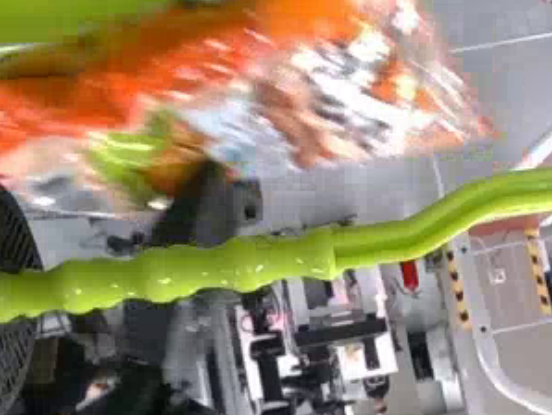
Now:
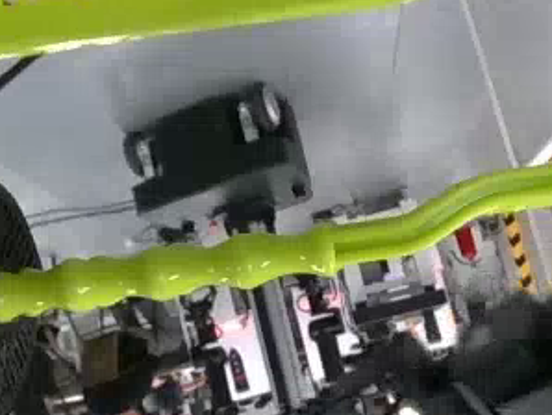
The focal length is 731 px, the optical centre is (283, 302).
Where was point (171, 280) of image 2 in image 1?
moved
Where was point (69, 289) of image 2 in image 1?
moved
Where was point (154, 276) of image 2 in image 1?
moved
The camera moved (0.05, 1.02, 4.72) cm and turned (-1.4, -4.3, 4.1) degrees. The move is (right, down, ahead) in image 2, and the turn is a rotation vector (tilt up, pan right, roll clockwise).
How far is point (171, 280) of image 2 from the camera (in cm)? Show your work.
In image 1: it moved, so can't triangulate
Depth by eye: about 18.4 cm
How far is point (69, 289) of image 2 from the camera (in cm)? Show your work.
In image 1: it moved, so can't triangulate
Depth by eye: about 18.4 cm
